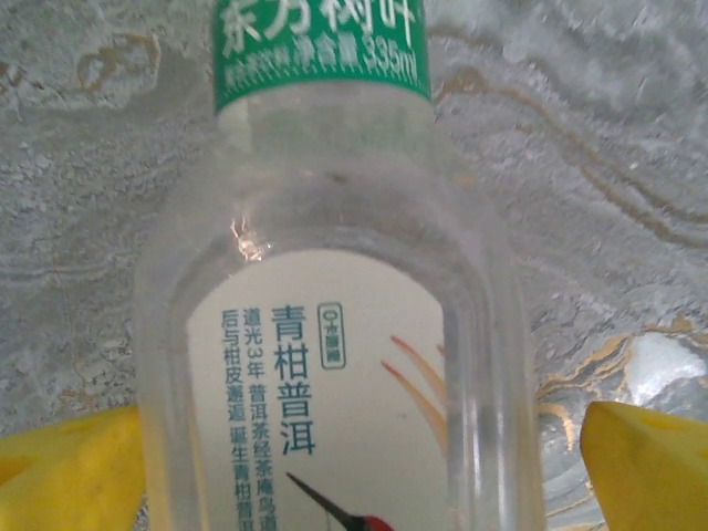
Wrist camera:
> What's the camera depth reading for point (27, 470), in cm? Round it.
7 cm, roughly.
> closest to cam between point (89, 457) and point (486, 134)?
Point (89, 457) is nearer.
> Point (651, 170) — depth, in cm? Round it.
The depth is 11 cm.
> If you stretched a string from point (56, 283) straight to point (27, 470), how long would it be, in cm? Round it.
Estimated: 6 cm.
